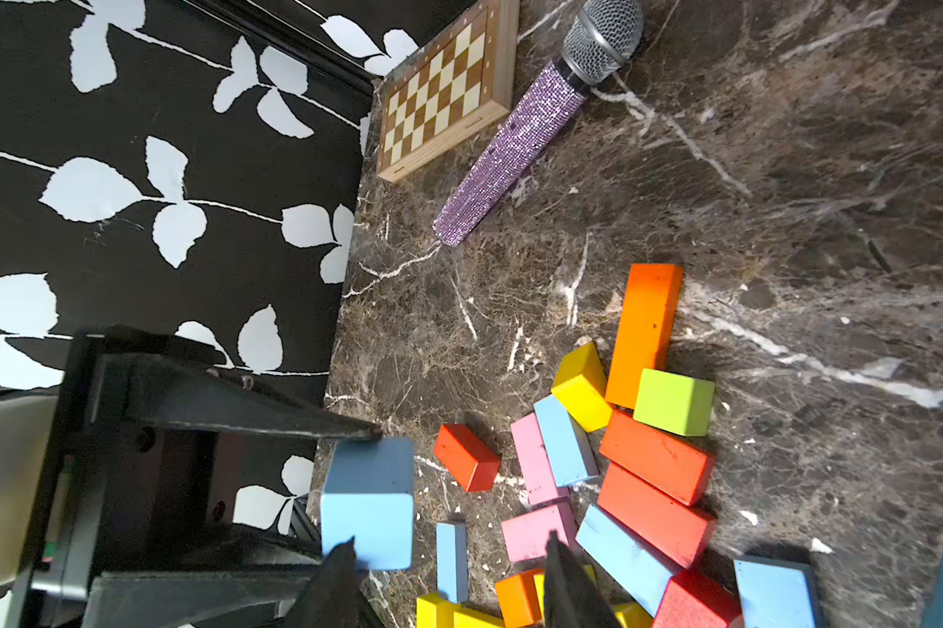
Would the NumPy slice img[:, img.shape[1] // 2:] include the red cube at (697,625)?
yes
Would turning the camera to the right make the orange block at (656,280) drift toward the edge of the frame?
no
In a swap of the red cube at (697,625) and the glittery purple bar, is the glittery purple bar's trip across the image toward the left or right?
right
With a depth crop keeping only points closer than some threshold, which of the glittery purple bar or the red cube at (697,625) could be kept while the other is removed?
the red cube
In standard image coordinates, is the x value of the orange block at (656,280) less than half the image width?
no
If this photo were rotated 180 degrees, which would then sit nearer the top edge, the orange block at (656,280) or the blue block at (366,497)?
the blue block
